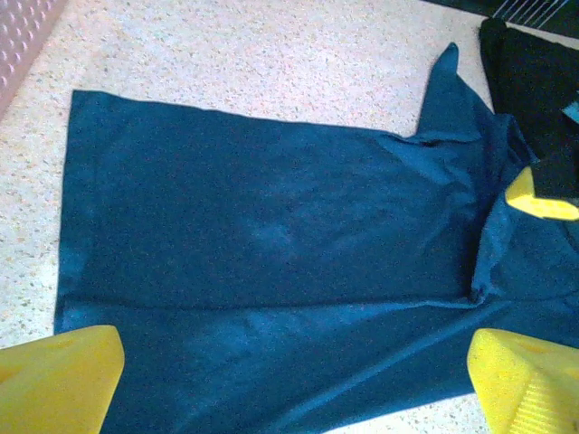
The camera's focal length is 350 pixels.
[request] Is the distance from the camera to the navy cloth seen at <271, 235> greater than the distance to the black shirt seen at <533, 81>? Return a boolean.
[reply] false
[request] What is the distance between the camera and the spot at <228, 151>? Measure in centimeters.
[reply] 37.2 centimeters
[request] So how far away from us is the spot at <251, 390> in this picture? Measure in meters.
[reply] 0.288 meters
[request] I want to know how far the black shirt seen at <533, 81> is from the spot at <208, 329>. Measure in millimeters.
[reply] 588 millimeters
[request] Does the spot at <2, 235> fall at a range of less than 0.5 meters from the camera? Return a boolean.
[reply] true
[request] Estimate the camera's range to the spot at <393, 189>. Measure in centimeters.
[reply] 41.5 centimeters
